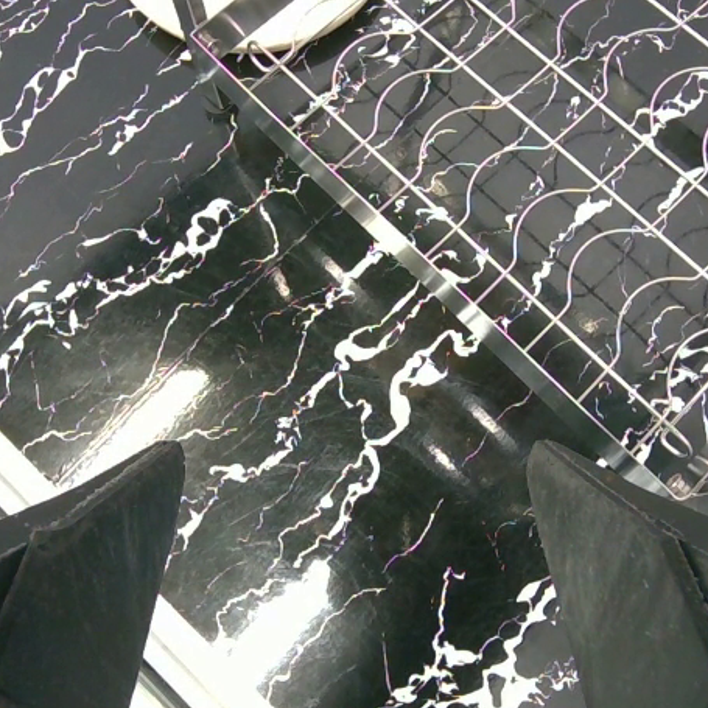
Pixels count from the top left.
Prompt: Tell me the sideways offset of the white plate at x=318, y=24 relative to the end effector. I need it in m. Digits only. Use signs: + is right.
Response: -0.027

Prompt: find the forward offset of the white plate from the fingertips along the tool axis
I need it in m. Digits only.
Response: 0.382

